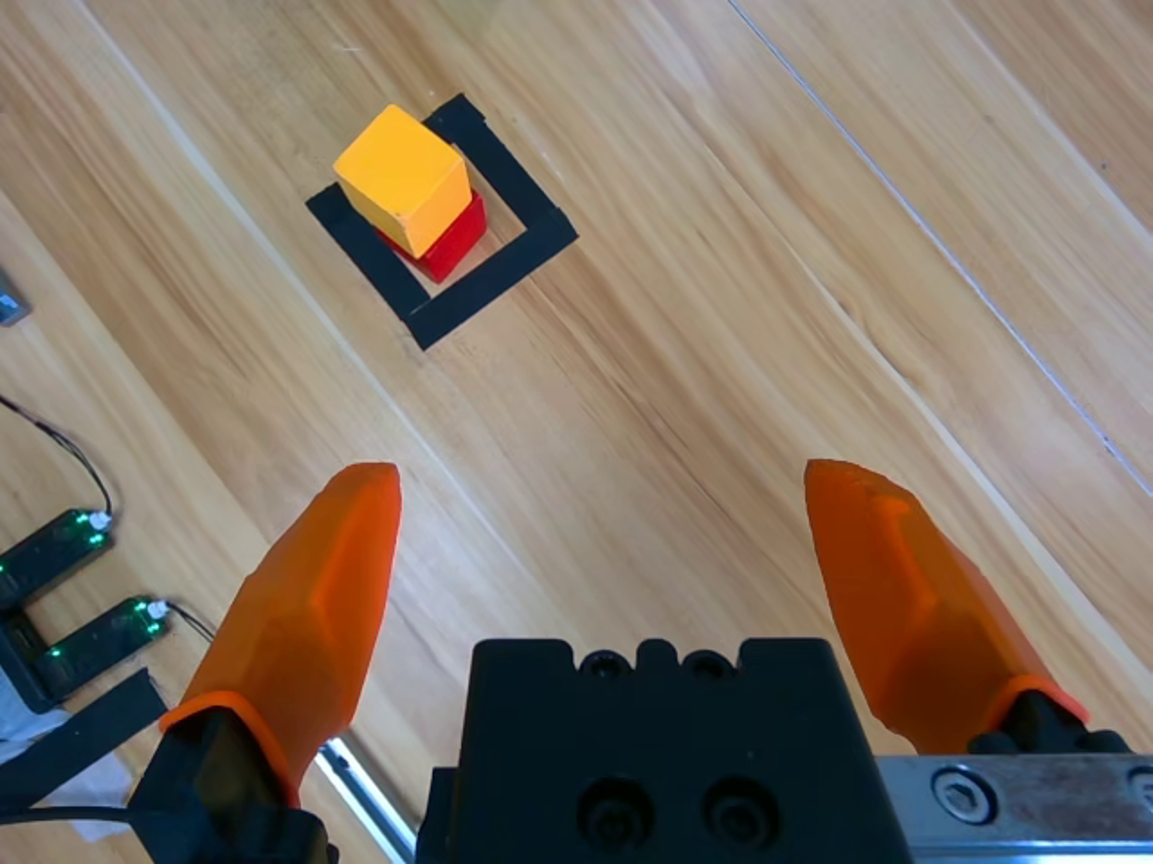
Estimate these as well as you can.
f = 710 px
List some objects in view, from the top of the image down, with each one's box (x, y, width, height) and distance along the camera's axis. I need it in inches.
- yellow cube: [333, 104, 139, 153]; 11.4 in
- red cube: [377, 189, 109, 94]; 13.5 in
- black electronic device: [0, 270, 31, 56]; 13.6 in
- black electronic device: [0, 509, 113, 105]; 13.0 in
- black electronic device: [0, 596, 168, 117]; 12.8 in

